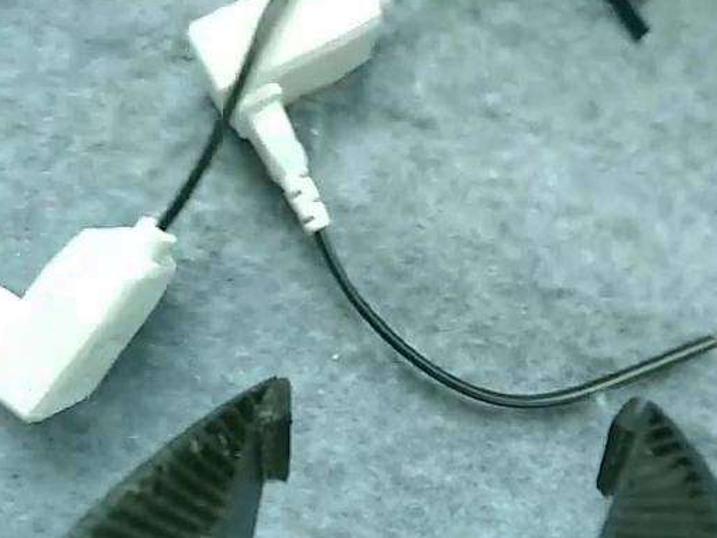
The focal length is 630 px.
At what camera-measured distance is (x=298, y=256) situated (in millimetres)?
181

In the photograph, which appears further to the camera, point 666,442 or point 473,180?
point 473,180

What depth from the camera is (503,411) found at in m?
0.18

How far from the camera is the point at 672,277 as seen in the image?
18.3cm

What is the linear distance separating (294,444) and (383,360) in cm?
3.4

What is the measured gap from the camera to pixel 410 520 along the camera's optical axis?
6.78 inches

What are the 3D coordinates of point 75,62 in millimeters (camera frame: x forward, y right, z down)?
(187, -83, -61)

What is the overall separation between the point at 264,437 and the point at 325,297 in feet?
0.26

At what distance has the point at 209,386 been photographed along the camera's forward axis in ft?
0.58

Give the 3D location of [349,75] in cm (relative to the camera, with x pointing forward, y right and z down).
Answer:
(19.0, -0.3, -5.7)

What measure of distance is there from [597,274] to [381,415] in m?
0.07

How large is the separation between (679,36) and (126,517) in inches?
7.78

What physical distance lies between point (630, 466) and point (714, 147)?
12.9cm

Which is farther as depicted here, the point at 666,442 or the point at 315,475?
the point at 315,475

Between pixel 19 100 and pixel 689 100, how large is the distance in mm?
196

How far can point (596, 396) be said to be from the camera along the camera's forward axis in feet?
0.58

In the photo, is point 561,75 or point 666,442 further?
point 561,75

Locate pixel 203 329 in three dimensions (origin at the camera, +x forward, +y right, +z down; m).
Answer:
(0.177, -0.043, 0.017)

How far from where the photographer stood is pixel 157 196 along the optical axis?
18.1 centimetres

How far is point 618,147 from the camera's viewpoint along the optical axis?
0.19 meters

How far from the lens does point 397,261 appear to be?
0.18 m
